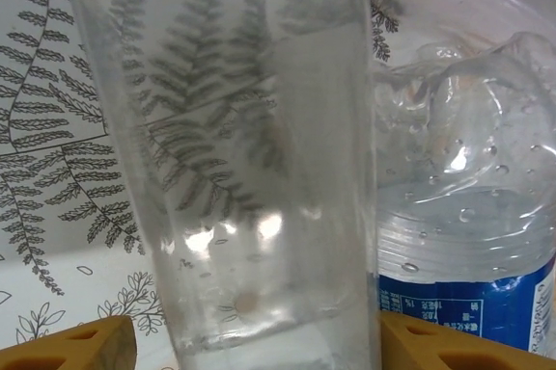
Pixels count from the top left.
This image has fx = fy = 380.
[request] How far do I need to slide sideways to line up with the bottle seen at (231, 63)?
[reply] Left: 6mm.
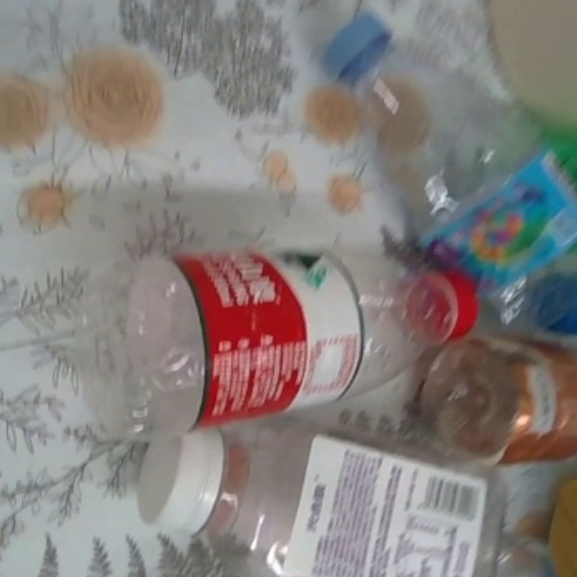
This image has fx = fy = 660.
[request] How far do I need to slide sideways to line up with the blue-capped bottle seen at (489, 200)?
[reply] Right: 96mm.
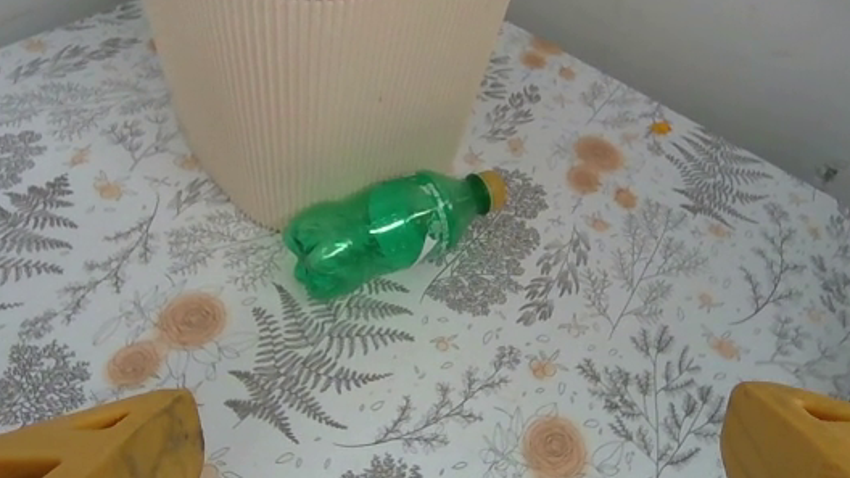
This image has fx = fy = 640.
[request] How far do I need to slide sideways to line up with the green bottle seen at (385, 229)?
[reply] Left: 46mm.
